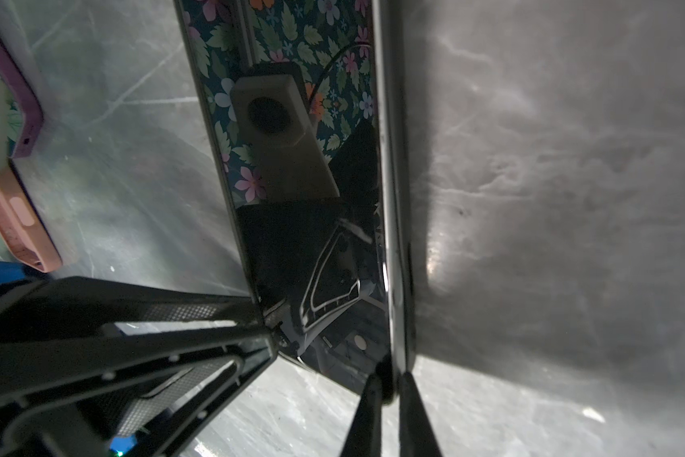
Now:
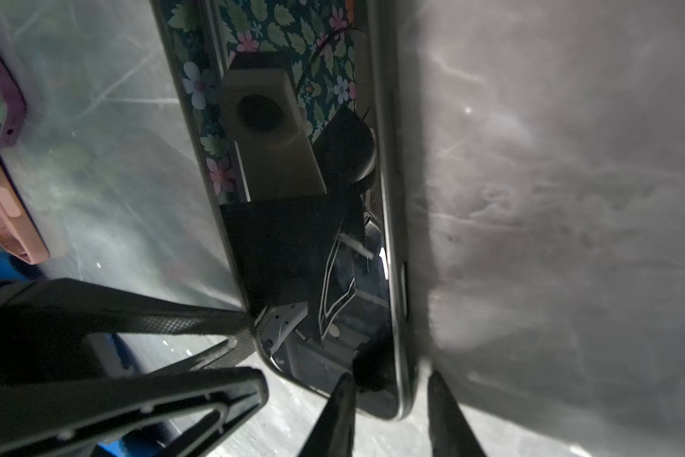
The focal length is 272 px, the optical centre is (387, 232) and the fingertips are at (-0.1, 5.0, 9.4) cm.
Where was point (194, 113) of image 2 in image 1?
[213, 111]
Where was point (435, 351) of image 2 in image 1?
[449, 326]
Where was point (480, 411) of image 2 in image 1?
[496, 381]
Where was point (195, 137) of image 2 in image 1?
[211, 133]
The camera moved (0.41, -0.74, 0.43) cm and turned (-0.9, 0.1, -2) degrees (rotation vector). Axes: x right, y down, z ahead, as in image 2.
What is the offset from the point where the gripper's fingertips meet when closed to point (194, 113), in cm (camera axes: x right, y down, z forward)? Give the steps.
Match in image 1: (213, 111)
Lens distortion: small
Corrected for the turn = (213, 111) rotated by (0.9, -0.1, 2) degrees = (215, 100)
Disparity in x = 215 - 194 = 21 px
Pixels from centre = 215 - 387 = -172 px
Depth = (focal length · move right - pixels from centre · move ahead) / disparity = (272 · 0.41 - (-172) · 0.43) / 21 = (111.52 - (-73.96)) / 21 = 185.48 / 21 = 8.8 cm
Right of the camera ≈ -6.3 cm
Down from the camera ≈ -3.6 cm
Offset = (right, down, depth) - fingertips = (-6.3, -3.6, 8.8) - (-0.1, 5.0, 9.4) = (-6.2, -8.6, -0.6) cm
Between the fingers? no
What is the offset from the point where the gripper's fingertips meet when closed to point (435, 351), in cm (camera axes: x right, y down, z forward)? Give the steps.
Match in image 1: (449, 326)
Lens distortion: small
Corrected for the turn = (449, 326) rotated by (0.9, -0.1, 2) degrees = (445, 323)
Disparity in y = 323 - 351 = -28 px
Pixels from centre = 323 - 232 = 91 px
Depth = (focal length · move down - pixels from centre · move ahead) / disparity = (272 · (-0.74) - 91 · 0.43) / (-28) = (-201.28 - 39.13) / (-28) = -240.41 / (-28) = 8.6 cm
Right of the camera ≈ 1.5 cm
Down from the camera ≈ 3.5 cm
Offset = (right, down, depth) - fingertips = (1.5, 3.5, 8.6) - (-0.1, 5.0, 9.4) = (1.6, -1.5, -0.8) cm
Between the fingers? maybe
